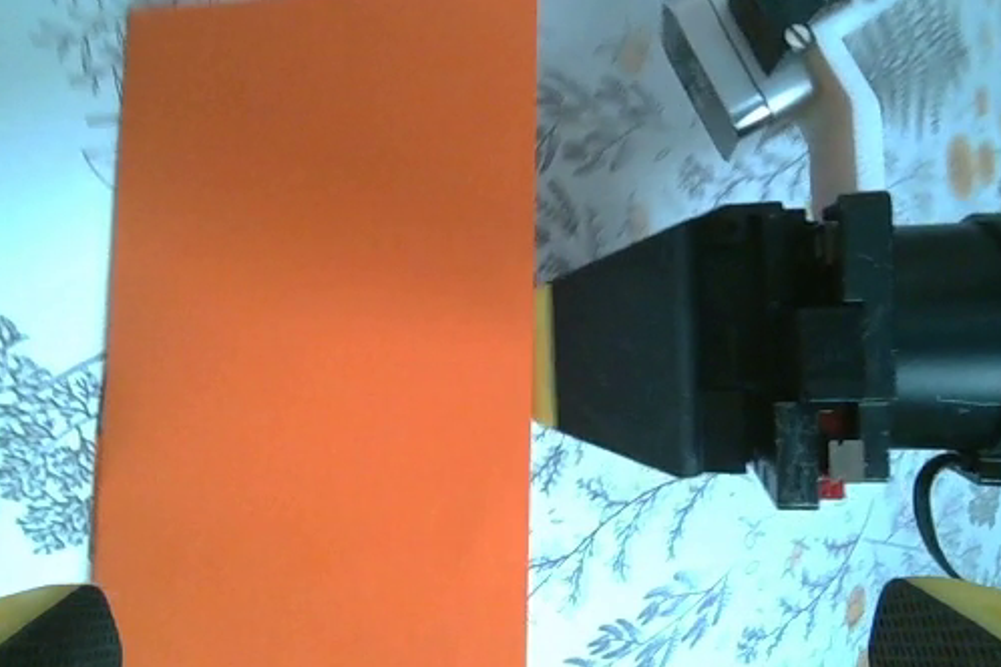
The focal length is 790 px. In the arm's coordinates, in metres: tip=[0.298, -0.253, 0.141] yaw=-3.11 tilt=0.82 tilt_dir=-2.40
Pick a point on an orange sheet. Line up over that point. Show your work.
Orange sheet: pixel (314, 465)
Going straight down, the gripper lands at: (210, 508)
Offset right in the picture ≈ 0.016 m
Offset up in the picture ≈ 0.009 m
Picture right, in the arm's axes = (cos(yaw), sin(yaw)) = (cos(-3.11), sin(-3.11)) = (-1.000, -0.032)
Picture up, in the arm's axes = (-sin(yaw), cos(yaw)) = (0.032, -1.000)
Move = offset right · picture right + offset up · picture up = 0.016 · (-1.000, -0.032) + 0.009 · (0.032, -1.000) = (-0.016, -0.010) m
Goal = tip + move = (0.298, -0.253) + (-0.016, -0.010) = (0.282, -0.263) m
Length of the move = √((-0.016)² + (-0.010)²) = 0.019 m
Already lined up (within 0.02 m)? 0.019 < 0.02, so yes
